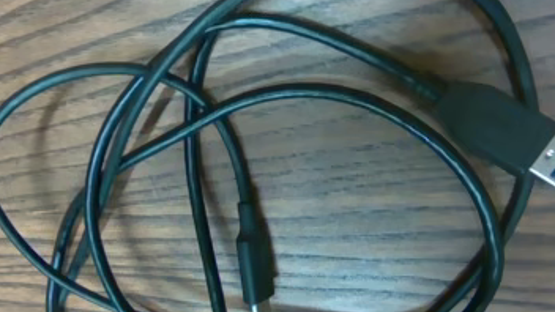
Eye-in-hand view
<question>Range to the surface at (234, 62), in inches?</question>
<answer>6.4</answer>
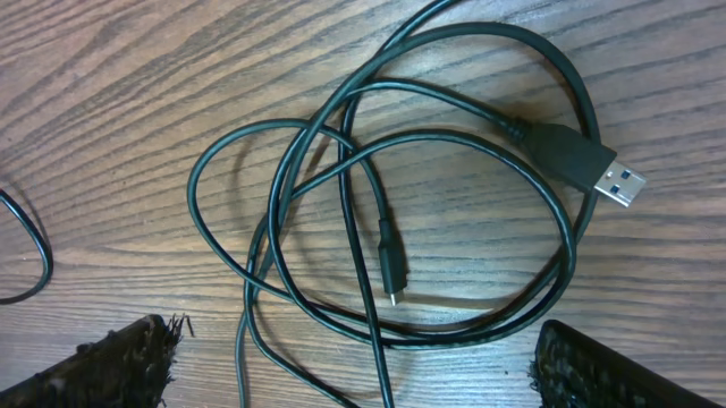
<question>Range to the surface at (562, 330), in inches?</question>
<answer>3.4</answer>
